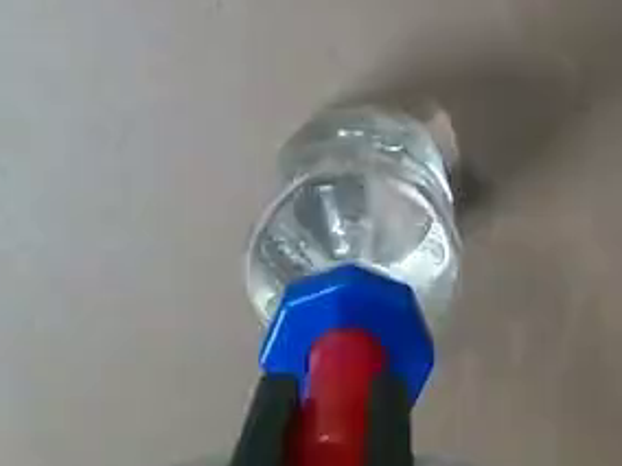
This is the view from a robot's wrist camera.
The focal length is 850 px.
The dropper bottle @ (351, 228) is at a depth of 21.3cm.
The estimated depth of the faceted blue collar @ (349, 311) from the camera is 17.8cm.
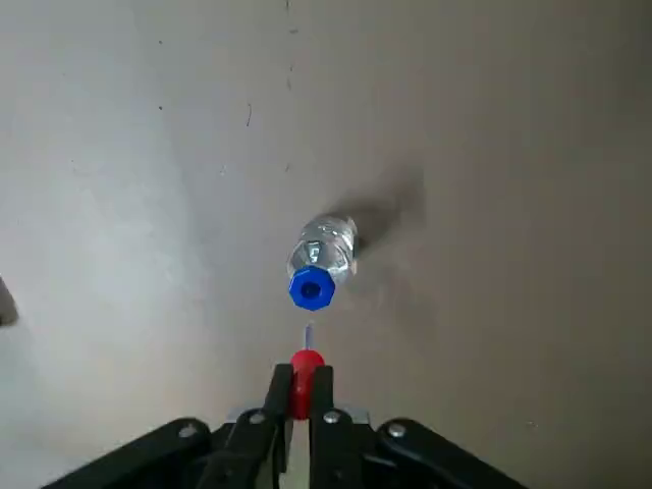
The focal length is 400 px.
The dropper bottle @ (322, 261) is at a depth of 32.8cm.
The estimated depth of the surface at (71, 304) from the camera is 46.7cm.
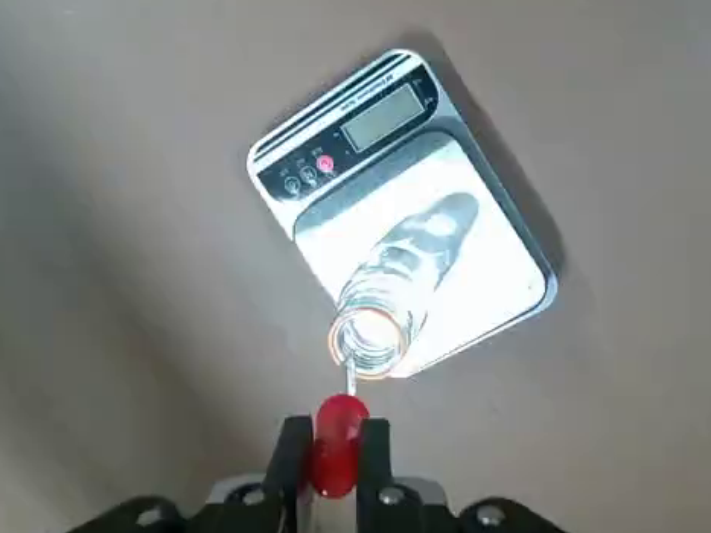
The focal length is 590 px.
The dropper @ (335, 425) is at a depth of 15.8cm.
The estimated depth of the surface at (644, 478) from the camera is 45.3cm.
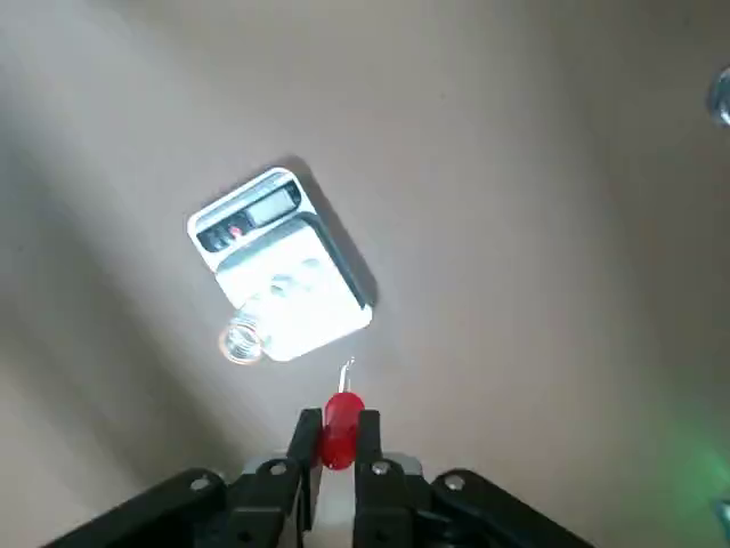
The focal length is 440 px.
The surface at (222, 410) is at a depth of 61.0cm.
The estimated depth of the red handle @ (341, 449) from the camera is 14.3cm.
